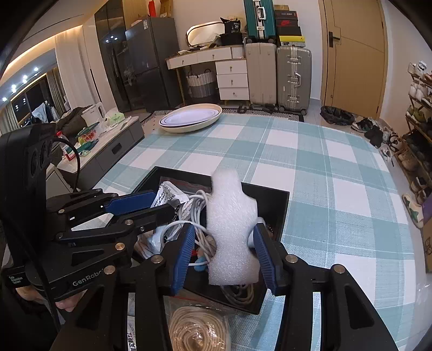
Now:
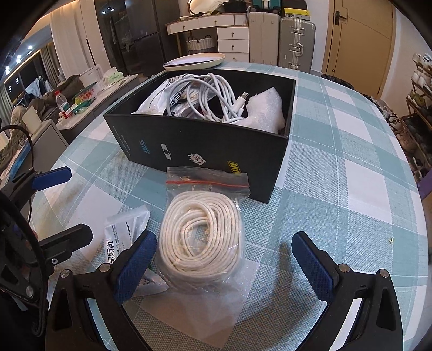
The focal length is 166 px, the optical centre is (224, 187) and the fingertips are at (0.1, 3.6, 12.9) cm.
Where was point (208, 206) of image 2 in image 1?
[202, 325]
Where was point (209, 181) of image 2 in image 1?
[204, 301]
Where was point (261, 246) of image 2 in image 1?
[244, 346]
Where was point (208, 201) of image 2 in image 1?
[202, 321]
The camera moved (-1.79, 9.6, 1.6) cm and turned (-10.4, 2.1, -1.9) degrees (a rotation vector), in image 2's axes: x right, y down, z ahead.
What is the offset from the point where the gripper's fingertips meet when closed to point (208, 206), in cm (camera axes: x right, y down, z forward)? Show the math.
Match in image 1: (202, 325)
Lens distortion: too large to triangulate
Depth by eye ≈ 12.6 cm
Right of the camera = (x − centre x) × depth ÷ focal length = (208 − 224) × 12.6 ÷ 166 = -1.2 cm
Down from the camera = (y − centre y) × depth ÷ focal length = (206 − 187) × 12.6 ÷ 166 = 1.4 cm
Offset = (right, down, depth) − fingertips = (-1.2, 1.4, 12.6) − (0.1, 3.6, 12.9) = (-1.3, -2.2, -0.3) cm
If I closed now, would that point be between the fingertips? no
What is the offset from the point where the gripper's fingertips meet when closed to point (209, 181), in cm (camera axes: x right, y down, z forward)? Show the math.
Match in image 1: (204, 301)
Lens distortion: too large to triangulate
Depth by eye ≈ 14.1 cm
Right of the camera = (x − centre x) × depth ÷ focal length = (209 − 224) × 14.1 ÷ 166 = -1.3 cm
Down from the camera = (y − centre y) × depth ÷ focal length = (181 − 187) × 14.1 ÷ 166 = -0.5 cm
Offset = (right, down, depth) − fingertips = (-1.3, -0.5, 14.1) − (0.1, 3.6, 12.9) = (-1.4, -4.1, 1.2) cm
If I closed now, would that point be between the fingertips? no
